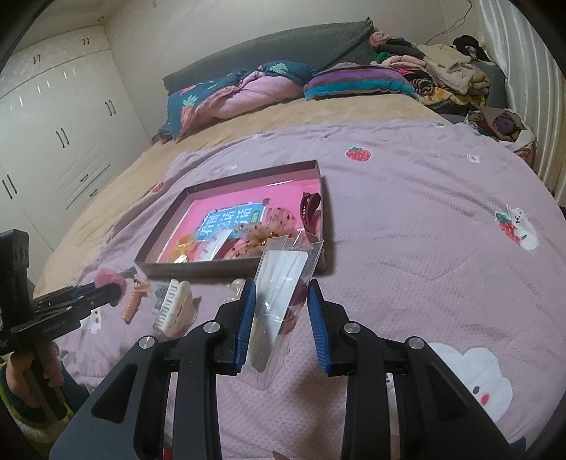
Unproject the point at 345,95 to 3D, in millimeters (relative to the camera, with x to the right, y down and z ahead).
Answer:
(347, -738, 961)

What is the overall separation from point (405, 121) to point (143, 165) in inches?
53.51

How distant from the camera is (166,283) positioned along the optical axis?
29.8 cm

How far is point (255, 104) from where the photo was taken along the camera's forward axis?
3.752ft

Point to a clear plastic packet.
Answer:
(281, 283)

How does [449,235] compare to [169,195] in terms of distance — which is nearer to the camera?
[449,235]

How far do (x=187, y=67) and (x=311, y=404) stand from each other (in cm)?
261.2

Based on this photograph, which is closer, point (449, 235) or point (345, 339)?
point (345, 339)

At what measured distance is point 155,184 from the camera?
2.329 ft

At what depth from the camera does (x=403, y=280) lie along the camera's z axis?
0.207m

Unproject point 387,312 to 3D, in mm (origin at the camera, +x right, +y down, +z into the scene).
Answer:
(106, 80, 188)

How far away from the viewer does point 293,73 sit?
1041mm

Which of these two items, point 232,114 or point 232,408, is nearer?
point 232,408

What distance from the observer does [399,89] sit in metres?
0.847

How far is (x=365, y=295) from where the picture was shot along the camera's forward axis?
0.210 metres

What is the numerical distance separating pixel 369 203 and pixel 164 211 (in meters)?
0.439

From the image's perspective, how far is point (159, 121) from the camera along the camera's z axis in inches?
86.54

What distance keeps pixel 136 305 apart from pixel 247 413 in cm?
24.4
